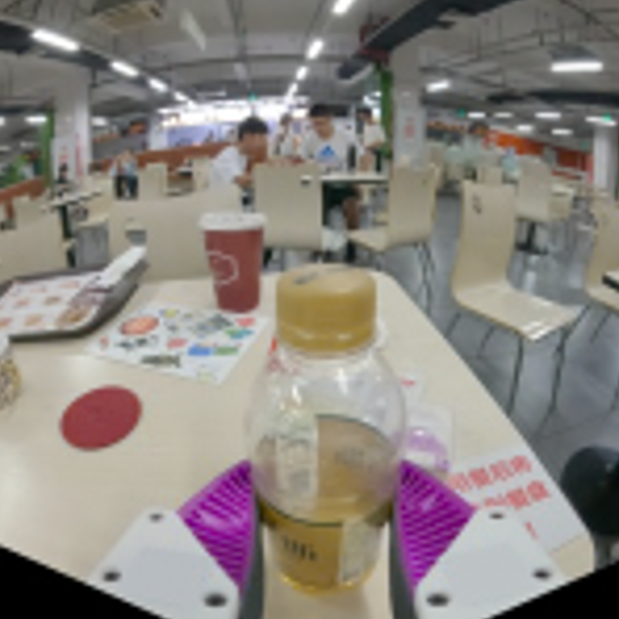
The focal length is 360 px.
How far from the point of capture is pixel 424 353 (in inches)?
15.99

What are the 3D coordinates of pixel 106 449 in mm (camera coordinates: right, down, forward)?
(-179, 120, 265)

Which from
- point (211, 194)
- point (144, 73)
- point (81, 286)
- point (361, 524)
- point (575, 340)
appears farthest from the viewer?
point (144, 73)

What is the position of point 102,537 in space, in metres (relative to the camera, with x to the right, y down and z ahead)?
(-0.149, 0.157, 0.186)

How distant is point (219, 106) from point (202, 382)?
26.057 ft

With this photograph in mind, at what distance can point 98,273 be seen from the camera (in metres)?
0.638

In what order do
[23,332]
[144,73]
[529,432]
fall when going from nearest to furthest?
[23,332], [529,432], [144,73]

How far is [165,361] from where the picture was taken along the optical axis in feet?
1.286

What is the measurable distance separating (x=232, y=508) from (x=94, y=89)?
8235mm

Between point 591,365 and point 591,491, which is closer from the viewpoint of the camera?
point 591,491

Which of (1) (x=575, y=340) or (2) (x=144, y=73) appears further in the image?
(2) (x=144, y=73)

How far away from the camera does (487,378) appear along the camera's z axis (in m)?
1.636

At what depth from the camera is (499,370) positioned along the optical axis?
1.685 m

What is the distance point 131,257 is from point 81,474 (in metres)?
0.470

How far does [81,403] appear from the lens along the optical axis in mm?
315

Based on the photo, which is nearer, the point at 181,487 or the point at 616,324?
the point at 181,487

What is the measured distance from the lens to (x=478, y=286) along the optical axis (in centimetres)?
137.0

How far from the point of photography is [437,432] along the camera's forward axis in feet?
0.845

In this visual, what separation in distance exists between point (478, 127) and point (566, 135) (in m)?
2.149

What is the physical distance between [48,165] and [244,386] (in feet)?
24.099

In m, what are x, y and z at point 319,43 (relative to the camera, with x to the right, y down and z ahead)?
(0.110, -4.599, 5.070)

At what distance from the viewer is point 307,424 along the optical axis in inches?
3.68

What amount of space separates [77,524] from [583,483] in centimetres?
142.7
